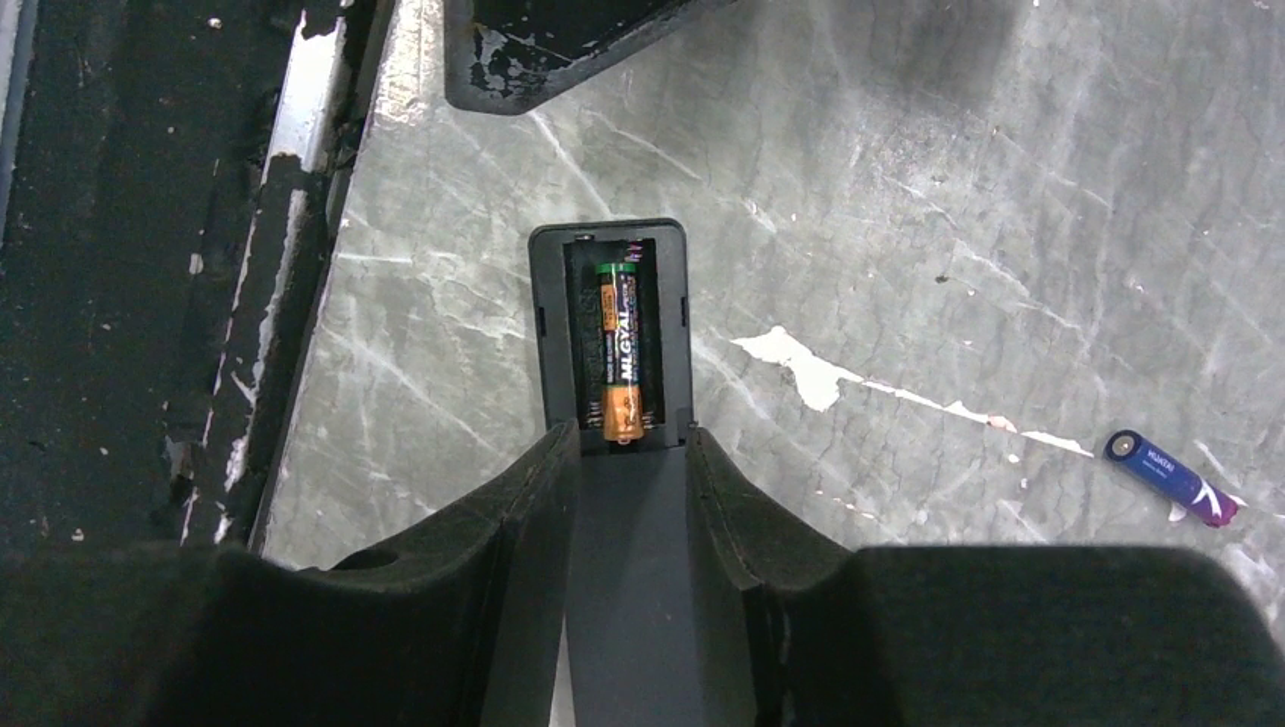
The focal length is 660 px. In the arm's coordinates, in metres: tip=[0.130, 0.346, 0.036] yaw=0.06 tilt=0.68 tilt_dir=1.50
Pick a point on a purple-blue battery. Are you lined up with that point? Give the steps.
Purple-blue battery: at (1153, 465)
Spot straight below the gripper: (626, 432)
Offset right in the image ≈ 0.151 m
Offset up in the image ≈ -0.018 m
Image right, in the arm's axes = (cos(yaw), sin(yaw)) = (cos(0.06), sin(0.06)) = (0.998, 0.060)
Image up, in the arm's axes = (-sin(yaw), cos(yaw)) = (-0.060, 0.998)
Move = offset right × image right + offset up × image up = 0.151 × (0.998, 0.060) + (-0.018) × (-0.060, 0.998) = (0.152, -0.009) m
New position = tip + move = (0.130, 0.346) + (0.152, -0.009) = (0.282, 0.337) m
Distance to move = √(0.152² + (-0.009)²) = 0.152 m
Lined up (within 0.02 m)? 0.152 ≥ 0.02, so no
